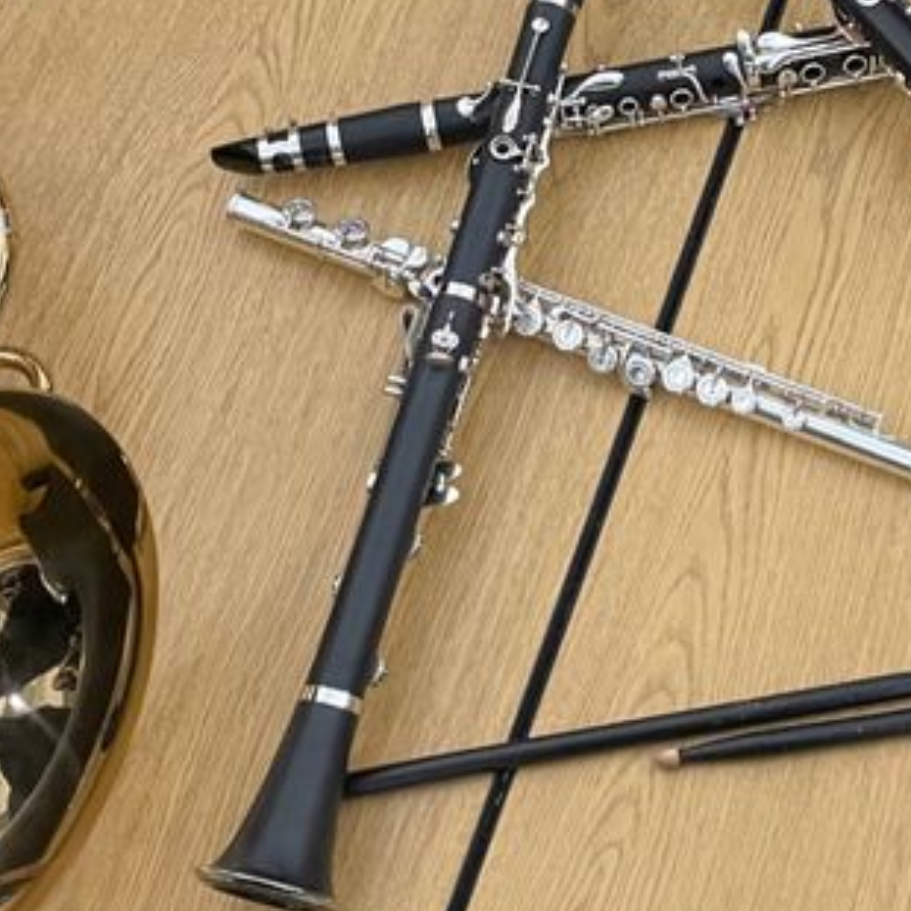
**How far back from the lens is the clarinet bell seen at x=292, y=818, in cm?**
159.8 centimetres

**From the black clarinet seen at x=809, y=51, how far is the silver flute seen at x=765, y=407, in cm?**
22.2 centimetres

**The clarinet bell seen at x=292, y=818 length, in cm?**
11.5 centimetres

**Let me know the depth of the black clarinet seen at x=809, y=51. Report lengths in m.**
1.759 metres

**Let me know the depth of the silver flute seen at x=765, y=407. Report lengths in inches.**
66.8 inches

